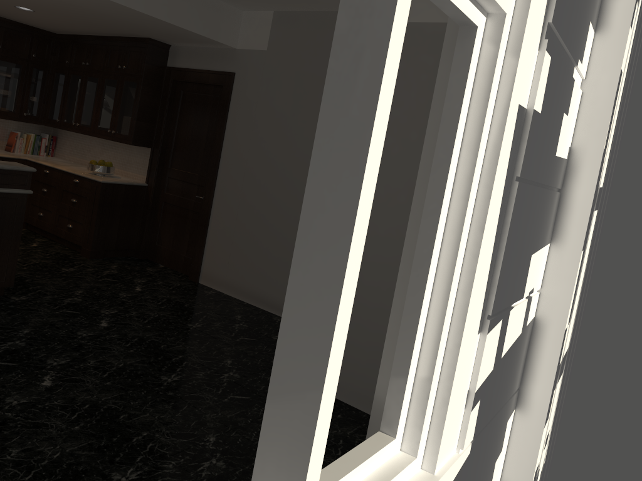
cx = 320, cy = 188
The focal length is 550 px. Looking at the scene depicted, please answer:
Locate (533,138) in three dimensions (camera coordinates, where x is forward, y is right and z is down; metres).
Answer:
(2.13, 0.82, -0.19)

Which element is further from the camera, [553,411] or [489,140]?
[553,411]

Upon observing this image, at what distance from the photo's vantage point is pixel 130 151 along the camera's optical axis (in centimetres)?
691

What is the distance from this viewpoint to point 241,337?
463 cm

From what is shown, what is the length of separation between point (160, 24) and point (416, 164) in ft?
10.4

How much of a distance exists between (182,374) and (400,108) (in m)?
2.30

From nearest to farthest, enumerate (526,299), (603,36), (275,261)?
(526,299)
(603,36)
(275,261)

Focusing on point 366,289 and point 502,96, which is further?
point 366,289

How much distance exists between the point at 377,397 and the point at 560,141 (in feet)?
4.79

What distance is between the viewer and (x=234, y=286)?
228 inches

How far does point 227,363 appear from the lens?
4.05 metres

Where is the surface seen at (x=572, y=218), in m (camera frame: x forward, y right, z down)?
(2.85, 1.29, 0.15)

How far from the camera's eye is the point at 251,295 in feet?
18.5

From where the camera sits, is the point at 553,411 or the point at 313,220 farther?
the point at 553,411

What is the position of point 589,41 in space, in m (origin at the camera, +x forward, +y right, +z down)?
(2.74, 1.33, -0.73)

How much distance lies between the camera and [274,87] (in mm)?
5641

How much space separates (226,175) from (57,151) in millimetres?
3360

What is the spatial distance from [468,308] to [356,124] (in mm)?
959

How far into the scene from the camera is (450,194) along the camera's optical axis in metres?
1.89

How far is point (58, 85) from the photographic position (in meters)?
7.41

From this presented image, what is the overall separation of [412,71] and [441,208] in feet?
6.46

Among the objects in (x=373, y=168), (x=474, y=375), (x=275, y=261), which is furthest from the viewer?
(x=275, y=261)

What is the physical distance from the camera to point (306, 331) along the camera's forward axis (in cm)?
131
